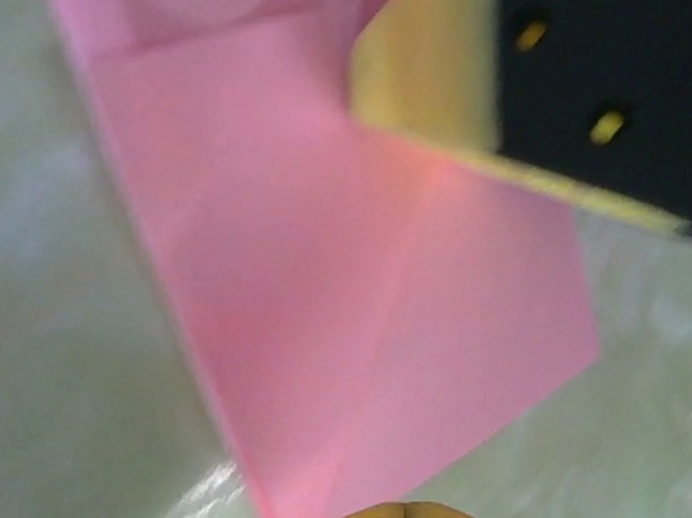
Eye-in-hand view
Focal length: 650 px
The point at column 364, row 490 — depth? A rough figure will do.
13 centimetres
Does the point at column 398, row 5 appear closer to the camera than the point at column 369, row 154 in this picture?
yep
I'd like the distance from the camera to the point at column 225, row 315. A rough figure will do.
12 centimetres
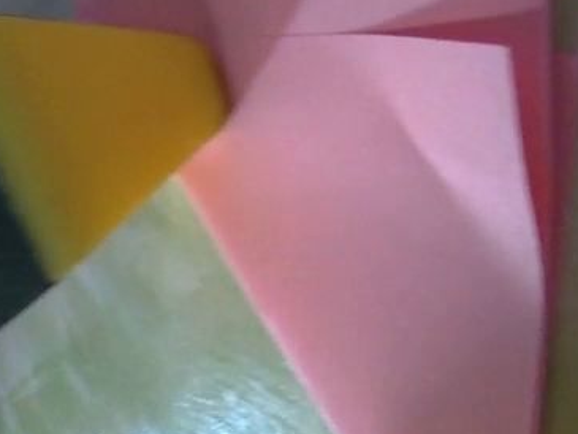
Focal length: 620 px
The point at column 276, row 187 — depth? A rough figure will do.
10 centimetres
Does the point at column 539, row 361 appear closer to the camera than the point at column 331, row 426 in this picture?
yep
I'd like the distance from the camera to the point at column 266, row 37. A rough figure will do.
9 centimetres
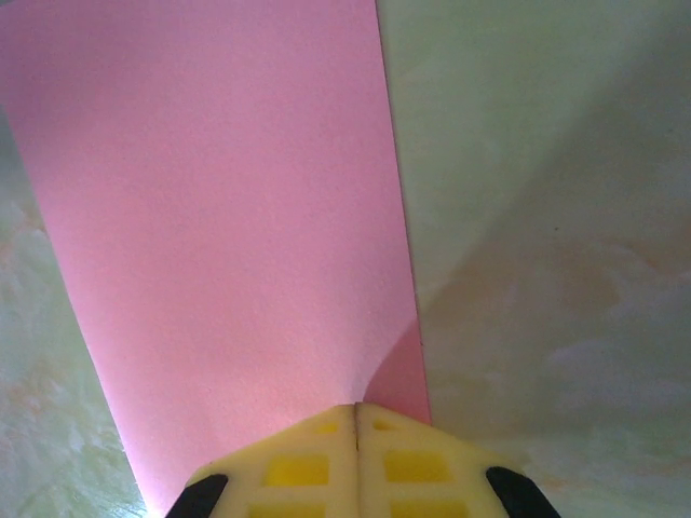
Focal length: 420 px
The point at column 660, row 477 — depth? A rough figure will do.
7 centimetres
Does the point at column 68, row 305 appear closer to the camera than the point at column 653, row 240 in this picture?
nope
I'd like the distance from the camera to the point at column 629, row 466. A rough figure will do.
7 centimetres
